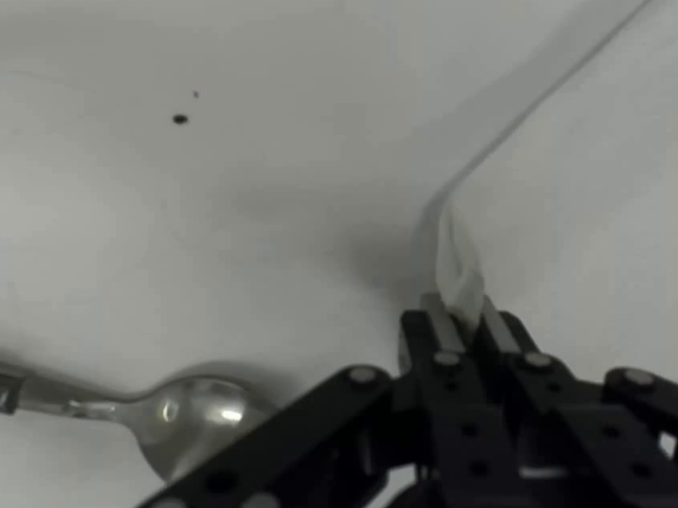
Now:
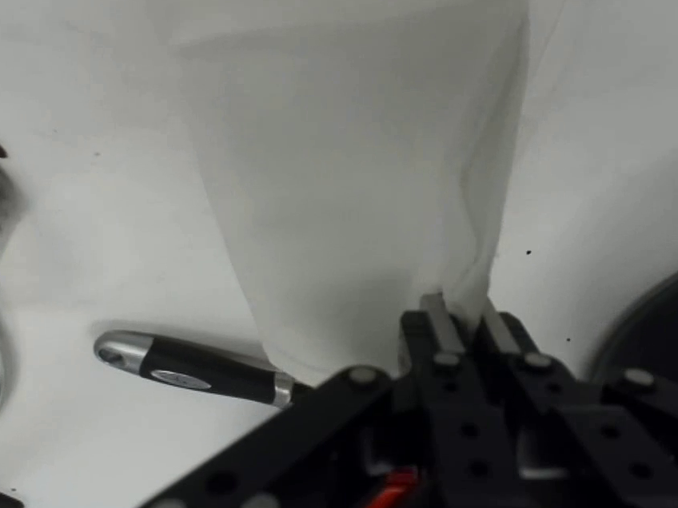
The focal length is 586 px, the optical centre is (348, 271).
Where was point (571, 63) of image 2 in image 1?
out of view
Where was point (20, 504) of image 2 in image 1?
out of view
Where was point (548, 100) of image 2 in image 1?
out of view
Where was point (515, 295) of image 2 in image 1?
out of view
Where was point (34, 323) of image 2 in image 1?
out of view
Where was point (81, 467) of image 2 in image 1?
out of view
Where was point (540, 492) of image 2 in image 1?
on the gripper
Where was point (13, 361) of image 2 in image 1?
out of view
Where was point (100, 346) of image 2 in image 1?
out of view
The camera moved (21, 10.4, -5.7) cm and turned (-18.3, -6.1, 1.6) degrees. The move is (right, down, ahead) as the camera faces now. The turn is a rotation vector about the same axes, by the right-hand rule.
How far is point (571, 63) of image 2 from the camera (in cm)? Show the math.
In image 1: out of view, so can't triangulate
Estimated depth ~ 30.4 cm
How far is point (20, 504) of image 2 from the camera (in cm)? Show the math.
In image 1: out of view, so can't triangulate
Estimated depth ~ 49.3 cm
